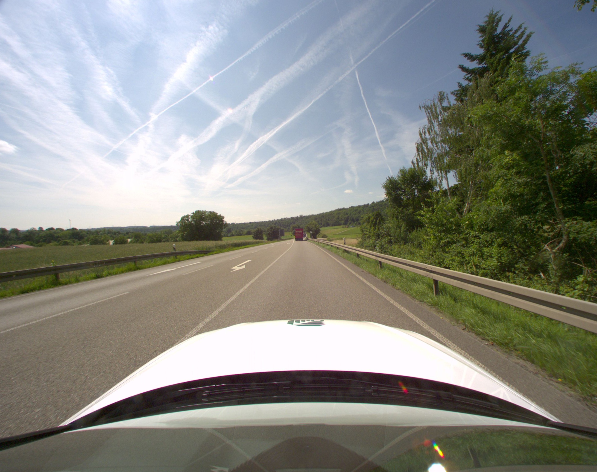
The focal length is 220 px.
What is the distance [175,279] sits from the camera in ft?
27.9

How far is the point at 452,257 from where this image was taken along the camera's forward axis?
10.1m

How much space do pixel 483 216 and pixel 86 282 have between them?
1593 centimetres

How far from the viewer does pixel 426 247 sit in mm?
12834

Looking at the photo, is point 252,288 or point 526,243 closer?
point 252,288

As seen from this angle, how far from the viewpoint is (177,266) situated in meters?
13.7

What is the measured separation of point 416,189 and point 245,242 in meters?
29.9

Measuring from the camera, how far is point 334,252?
19102 mm

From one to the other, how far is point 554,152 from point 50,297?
15227mm

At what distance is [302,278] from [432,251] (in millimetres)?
8325

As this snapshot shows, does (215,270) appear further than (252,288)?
Yes

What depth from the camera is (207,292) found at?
6.25 m

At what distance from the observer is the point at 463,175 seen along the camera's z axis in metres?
13.0

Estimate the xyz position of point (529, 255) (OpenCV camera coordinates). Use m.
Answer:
(8.84, 0.82, 8.71)

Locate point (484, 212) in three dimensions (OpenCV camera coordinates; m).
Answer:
(6.54, -0.77, 8.03)

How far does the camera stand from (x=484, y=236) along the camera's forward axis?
26.8ft

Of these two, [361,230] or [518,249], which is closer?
[518,249]

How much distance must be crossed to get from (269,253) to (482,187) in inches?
605

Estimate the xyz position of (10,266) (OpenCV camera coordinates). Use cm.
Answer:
(-2318, 249, 1773)

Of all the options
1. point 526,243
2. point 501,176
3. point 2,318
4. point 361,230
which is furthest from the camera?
point 361,230

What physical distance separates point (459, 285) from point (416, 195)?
2403cm

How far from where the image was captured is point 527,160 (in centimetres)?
693

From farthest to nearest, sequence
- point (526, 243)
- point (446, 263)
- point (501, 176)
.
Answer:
1. point (446, 263)
2. point (526, 243)
3. point (501, 176)
